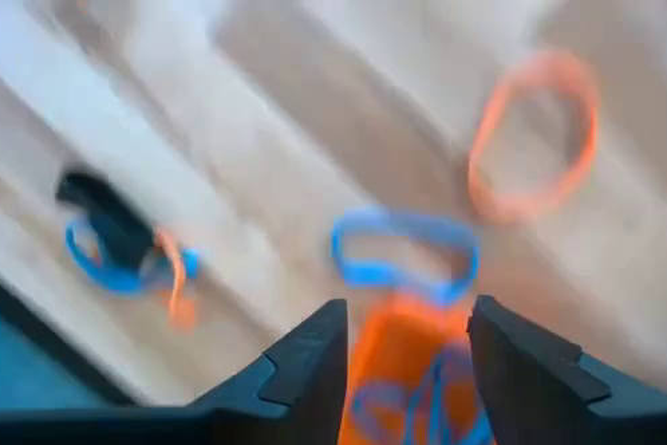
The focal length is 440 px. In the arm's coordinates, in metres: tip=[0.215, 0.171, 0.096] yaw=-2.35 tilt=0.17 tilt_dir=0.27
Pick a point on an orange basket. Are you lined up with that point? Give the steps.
Orange basket: pixel (411, 329)
Going straight down, the gripper lands at: (429, 222)
Offset right in the picture ≈ -0.007 m
Offset up in the picture ≈ -0.056 m
Picture right, in the arm's axes = (cos(yaw), sin(yaw)) = (cos(-2.35), sin(-2.35)) = (-0.703, -0.711)
Picture up, in the arm's axes = (-sin(yaw), cos(yaw)) = (0.711, -0.703)
Move = offset right × picture right + offset up × picture up = -0.007 × (-0.703, -0.711) + (-0.056) × (0.711, -0.703) = (-0.035, 0.044) m
Goal = tip + move = (0.215, 0.171) + (-0.035, 0.044) = (0.180, 0.215) m
Distance to move = √((-0.035)² + 0.044²) = 0.056 m
Lined up (within 0.02 m)? 0.056 ≥ 0.02, so no
